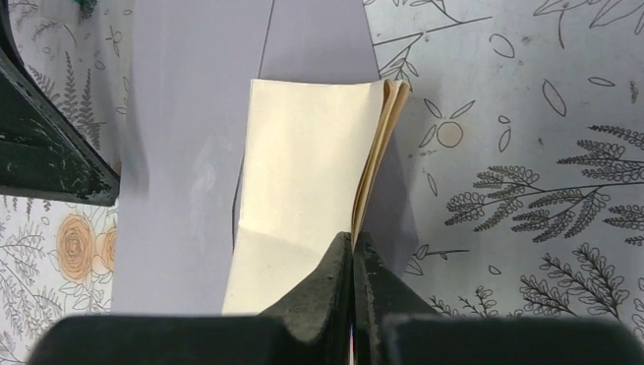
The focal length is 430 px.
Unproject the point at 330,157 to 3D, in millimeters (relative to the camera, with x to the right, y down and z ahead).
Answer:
(4, -9, 162)

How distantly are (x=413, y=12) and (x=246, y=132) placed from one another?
0.088 meters

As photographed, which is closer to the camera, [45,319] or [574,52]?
[574,52]

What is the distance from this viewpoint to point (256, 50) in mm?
195

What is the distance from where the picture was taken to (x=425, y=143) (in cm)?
15.1

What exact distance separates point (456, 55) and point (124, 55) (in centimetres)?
18.6

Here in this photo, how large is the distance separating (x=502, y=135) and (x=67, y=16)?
0.865 feet

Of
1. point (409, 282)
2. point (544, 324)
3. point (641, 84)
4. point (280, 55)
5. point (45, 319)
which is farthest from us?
point (45, 319)

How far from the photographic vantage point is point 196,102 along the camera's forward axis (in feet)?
0.700

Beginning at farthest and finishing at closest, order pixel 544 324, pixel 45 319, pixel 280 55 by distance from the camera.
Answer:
pixel 45 319 > pixel 280 55 > pixel 544 324

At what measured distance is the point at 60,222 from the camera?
0.893 feet

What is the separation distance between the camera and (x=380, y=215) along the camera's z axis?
159 millimetres

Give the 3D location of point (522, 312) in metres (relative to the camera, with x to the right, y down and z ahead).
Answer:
(0.065, 0.042, 0.131)

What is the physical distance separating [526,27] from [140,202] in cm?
20.0

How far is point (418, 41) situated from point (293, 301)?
0.109 m

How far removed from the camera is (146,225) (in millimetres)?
230

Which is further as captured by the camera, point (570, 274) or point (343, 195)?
point (343, 195)

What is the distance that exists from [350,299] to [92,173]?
160 millimetres

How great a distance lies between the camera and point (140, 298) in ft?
0.755

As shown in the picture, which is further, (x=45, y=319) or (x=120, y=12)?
(x=45, y=319)

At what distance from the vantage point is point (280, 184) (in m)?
0.177

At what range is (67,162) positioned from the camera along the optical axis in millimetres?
201

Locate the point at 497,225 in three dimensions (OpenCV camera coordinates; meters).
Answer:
(0.059, 0.014, 0.137)
